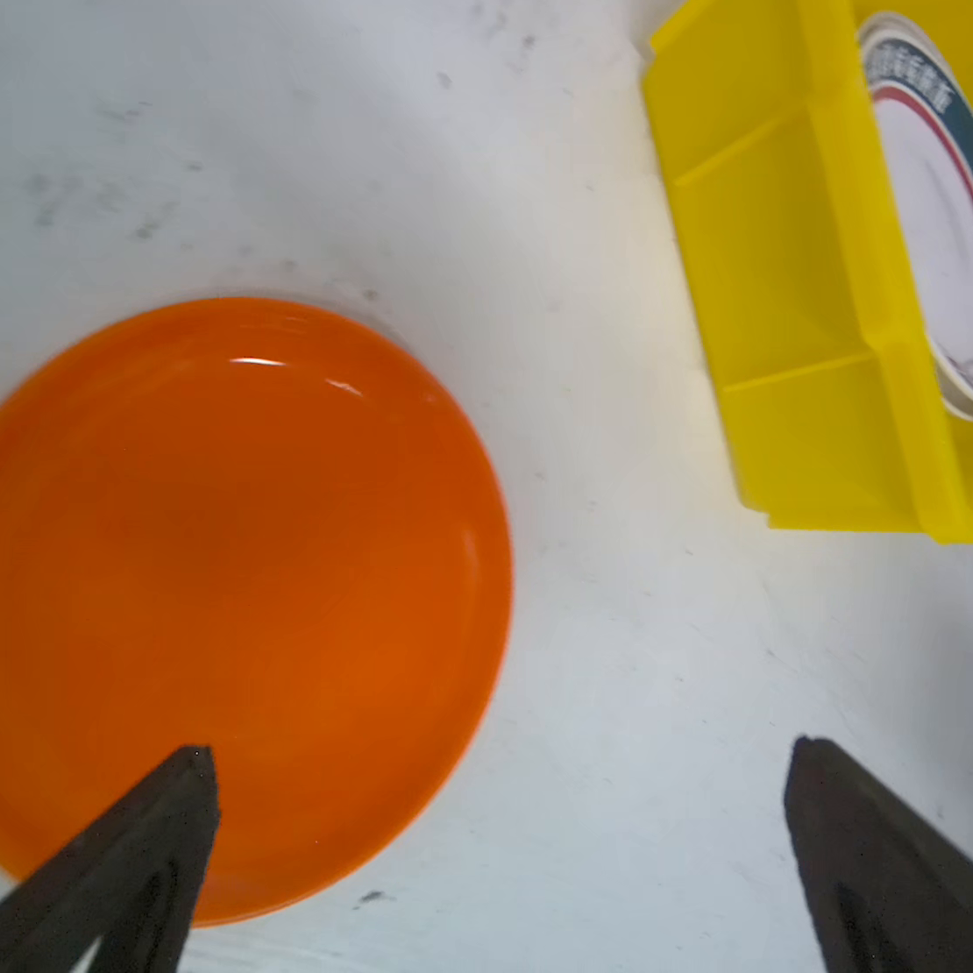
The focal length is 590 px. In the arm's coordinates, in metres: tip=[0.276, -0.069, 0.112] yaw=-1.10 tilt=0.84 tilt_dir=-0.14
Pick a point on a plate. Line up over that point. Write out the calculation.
Plate: at (204, 594)
Where the gripper would land: (318, 679)
Gap right in the image ≈ -0.033 m
Gap up in the image ≈ 0.023 m
Image right, in the arm's axes = (cos(yaw), sin(yaw)) = (cos(-1.10), sin(-1.10)) = (0.454, -0.891)
Image up, in the arm's axes = (-sin(yaw), cos(yaw)) = (0.891, 0.454)
Move = gap right × image right + gap up × image up = -0.033 × (0.454, -0.891) + 0.023 × (0.891, 0.454) = (0.006, 0.040) m
Goal = tip + move = (0.276, -0.069) + (0.006, 0.040) = (0.282, -0.029) m
Length of the move = √(0.006² + 0.040²) = 0.040 m
Lined up before the move (within 0.02 m)? 0.040 ≥ 0.02, so no
